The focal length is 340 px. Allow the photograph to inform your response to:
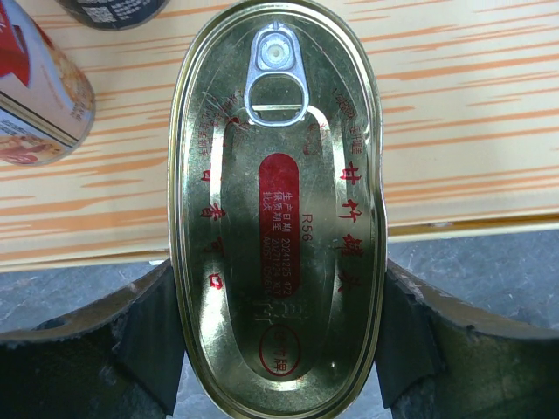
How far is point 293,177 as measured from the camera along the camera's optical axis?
4.38 inches

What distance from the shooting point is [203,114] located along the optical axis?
11.1cm

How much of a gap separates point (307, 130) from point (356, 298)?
56 millimetres

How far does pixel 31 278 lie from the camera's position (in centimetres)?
50.6

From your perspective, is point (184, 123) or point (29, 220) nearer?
point (184, 123)

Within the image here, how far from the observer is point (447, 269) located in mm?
469

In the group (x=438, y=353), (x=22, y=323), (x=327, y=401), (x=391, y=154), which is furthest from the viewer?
(x=22, y=323)

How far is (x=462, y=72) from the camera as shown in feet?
0.580

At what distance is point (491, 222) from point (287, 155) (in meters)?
0.119

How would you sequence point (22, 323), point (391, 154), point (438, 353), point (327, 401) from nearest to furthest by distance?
point (438, 353) < point (327, 401) < point (391, 154) < point (22, 323)

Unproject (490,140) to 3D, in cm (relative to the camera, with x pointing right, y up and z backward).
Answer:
(10.5, 3.5, -17.2)

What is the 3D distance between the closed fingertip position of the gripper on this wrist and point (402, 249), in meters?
0.366

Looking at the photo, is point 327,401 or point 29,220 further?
point 29,220

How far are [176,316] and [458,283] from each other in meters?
0.456

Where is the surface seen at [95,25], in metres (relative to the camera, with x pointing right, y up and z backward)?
(-0.105, 0.102, -0.188)

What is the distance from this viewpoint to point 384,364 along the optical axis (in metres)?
0.102

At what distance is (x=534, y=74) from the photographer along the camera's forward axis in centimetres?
17.4

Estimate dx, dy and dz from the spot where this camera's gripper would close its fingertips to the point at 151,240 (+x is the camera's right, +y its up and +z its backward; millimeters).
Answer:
(-66, 3, -25)

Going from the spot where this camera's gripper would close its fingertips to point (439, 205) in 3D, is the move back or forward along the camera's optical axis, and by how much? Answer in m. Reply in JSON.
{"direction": "forward", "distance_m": 0.020}

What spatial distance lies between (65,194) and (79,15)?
0.097 metres

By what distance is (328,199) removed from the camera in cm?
11.1

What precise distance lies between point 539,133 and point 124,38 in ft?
0.749

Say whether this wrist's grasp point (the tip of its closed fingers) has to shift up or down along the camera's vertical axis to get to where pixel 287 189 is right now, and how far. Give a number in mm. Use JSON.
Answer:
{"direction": "up", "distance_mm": 25}

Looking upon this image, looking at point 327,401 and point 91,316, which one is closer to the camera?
point 91,316

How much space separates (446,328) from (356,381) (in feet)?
0.173

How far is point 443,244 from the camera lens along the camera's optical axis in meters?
0.471

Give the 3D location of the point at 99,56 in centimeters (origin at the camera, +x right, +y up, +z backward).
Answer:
(-10.5, 8.6, -19.0)
